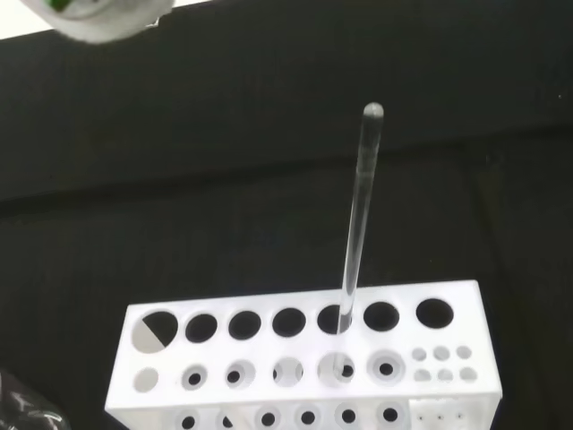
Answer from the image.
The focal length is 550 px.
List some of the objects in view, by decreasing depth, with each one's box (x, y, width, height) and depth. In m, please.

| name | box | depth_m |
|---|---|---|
| white plastic container | [106, 281, 395, 149] | 0.314 |
| glass stirring rod | [334, 103, 49, 272] | 0.209 |

